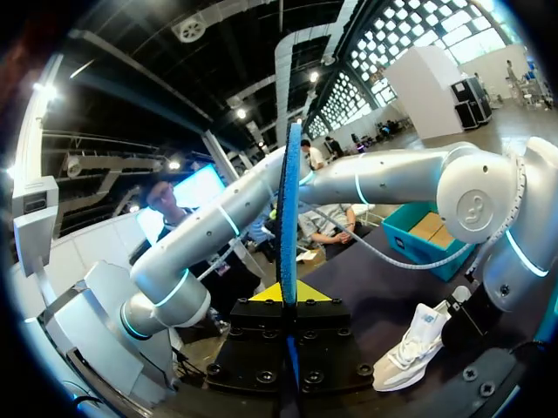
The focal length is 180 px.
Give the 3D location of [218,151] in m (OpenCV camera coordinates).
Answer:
(-2.816, -2.435, 6.403)

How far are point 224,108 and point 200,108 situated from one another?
1.097 meters

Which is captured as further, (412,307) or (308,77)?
(308,77)

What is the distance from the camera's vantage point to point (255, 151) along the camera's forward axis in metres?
7.764

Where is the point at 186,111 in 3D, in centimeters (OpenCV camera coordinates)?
(-350.9, -341.3, 468.8)

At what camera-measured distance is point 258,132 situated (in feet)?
24.351

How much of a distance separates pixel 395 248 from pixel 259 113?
8109 millimetres

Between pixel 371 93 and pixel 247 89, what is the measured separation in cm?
499.6

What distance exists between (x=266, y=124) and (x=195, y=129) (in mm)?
3462

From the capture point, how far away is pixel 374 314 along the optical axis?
0.498 meters

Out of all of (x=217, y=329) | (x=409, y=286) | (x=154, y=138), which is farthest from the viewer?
(x=154, y=138)

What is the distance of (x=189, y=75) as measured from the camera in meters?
3.404

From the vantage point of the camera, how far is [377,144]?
696.0 centimetres

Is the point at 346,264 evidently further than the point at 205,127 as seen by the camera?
No

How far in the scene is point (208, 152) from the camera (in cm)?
660.6

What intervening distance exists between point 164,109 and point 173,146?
2.006 meters

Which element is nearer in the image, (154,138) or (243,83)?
(154,138)

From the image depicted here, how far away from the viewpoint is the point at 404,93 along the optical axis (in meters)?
4.034

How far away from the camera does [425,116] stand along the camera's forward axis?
3.900 meters

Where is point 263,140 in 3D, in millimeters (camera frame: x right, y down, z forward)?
(-1249, -3324, 7776)

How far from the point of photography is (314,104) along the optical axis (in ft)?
24.265

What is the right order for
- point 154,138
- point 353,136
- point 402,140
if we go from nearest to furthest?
point 154,138 < point 402,140 < point 353,136

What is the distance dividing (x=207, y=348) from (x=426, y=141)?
7124mm
